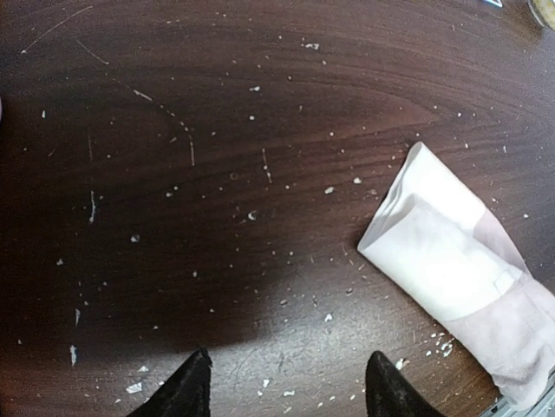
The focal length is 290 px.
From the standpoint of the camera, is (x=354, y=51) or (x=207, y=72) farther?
(x=354, y=51)

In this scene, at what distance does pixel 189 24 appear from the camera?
0.140 m

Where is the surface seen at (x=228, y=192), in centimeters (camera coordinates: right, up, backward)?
(-2.8, 1.2, -14.3)

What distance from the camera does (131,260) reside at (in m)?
0.128

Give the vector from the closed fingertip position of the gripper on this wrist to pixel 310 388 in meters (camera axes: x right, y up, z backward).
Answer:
(0.014, -0.047, -0.055)

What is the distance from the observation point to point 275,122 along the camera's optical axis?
15.2 centimetres

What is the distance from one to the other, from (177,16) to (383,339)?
23.4 cm

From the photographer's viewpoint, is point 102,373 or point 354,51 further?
point 354,51

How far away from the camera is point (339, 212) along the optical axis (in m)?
0.159

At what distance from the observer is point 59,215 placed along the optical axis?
0.386 feet

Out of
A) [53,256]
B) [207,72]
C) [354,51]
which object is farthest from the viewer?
[354,51]

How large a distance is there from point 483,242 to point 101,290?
25.0 cm

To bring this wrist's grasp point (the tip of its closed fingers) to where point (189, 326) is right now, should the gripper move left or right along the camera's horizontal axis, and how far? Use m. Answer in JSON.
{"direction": "left", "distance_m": 0.049}

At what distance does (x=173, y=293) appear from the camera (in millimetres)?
133

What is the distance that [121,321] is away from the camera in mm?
124

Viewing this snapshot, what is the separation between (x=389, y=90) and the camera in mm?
175

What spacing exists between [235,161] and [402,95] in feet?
0.406

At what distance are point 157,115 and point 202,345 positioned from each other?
0.119 meters

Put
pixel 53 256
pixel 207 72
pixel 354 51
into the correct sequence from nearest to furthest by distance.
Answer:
pixel 53 256 → pixel 207 72 → pixel 354 51

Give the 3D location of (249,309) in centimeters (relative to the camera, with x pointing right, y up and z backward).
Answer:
(-1.8, -4.7, -14.2)

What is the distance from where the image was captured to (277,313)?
146 mm

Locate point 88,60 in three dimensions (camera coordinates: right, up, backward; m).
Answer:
(-0.112, 0.089, -0.124)

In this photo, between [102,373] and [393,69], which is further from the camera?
[393,69]

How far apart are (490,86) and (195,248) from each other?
28.7 cm

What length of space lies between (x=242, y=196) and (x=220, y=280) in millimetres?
43

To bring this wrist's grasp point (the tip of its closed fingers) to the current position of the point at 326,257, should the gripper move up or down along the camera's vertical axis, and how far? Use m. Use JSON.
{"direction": "up", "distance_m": 0.030}

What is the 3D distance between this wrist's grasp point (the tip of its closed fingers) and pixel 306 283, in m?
0.061
